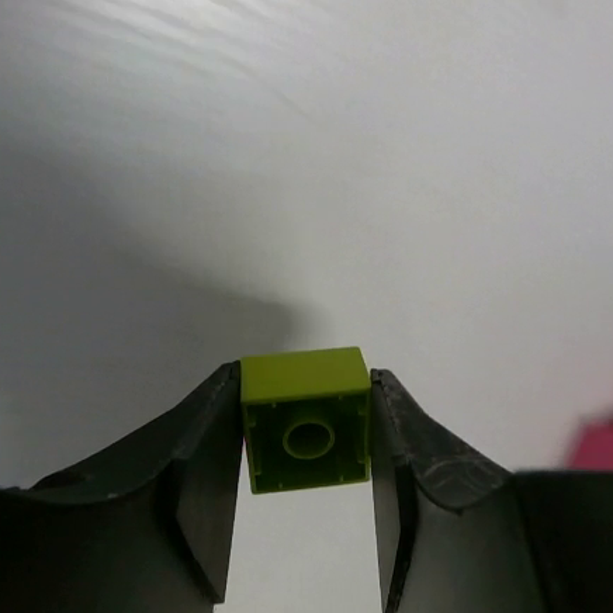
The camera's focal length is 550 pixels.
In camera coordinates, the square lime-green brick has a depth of 13.2 centimetres.
